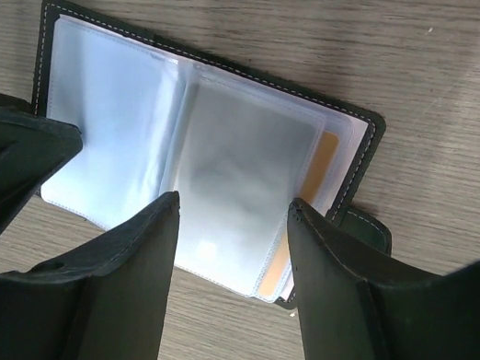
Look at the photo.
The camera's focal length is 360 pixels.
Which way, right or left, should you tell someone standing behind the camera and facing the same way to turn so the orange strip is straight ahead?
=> right
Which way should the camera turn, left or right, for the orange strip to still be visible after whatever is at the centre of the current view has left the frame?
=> right
